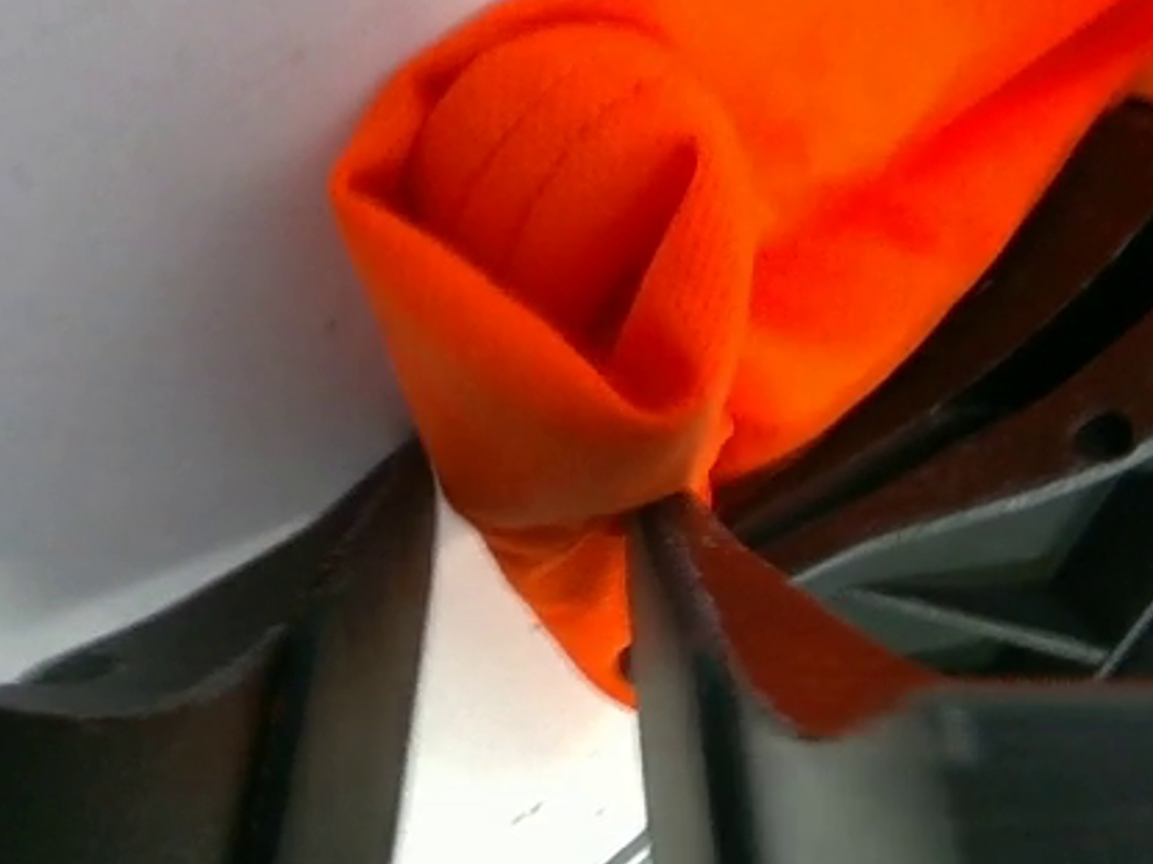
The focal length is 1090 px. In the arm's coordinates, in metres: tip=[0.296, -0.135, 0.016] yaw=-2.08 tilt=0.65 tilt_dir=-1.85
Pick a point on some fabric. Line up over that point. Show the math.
Fabric: pixel (665, 209)
Spot straight below the gripper: (527, 472)
Error right in the picture ≈ 0.010 m
Error up in the picture ≈ 0.048 m
Picture right, in the arm's axes = (cos(yaw), sin(yaw)) = (cos(-2.08), sin(-2.08)) = (-0.487, -0.873)
Picture up, in the arm's axes = (-sin(yaw), cos(yaw)) = (0.873, -0.487)
Move = error right × picture right + error up × picture up = 0.010 × (-0.487, -0.873) + 0.048 × (0.873, -0.487) = (0.037, -0.032) m
Goal = tip + move = (0.296, -0.135) + (0.037, -0.032) = (0.333, -0.167) m
Distance to move = √(0.037² + (-0.032)²) = 0.049 m
Lined up before the move (within 0.02 m)? 0.049 ≥ 0.02, so no
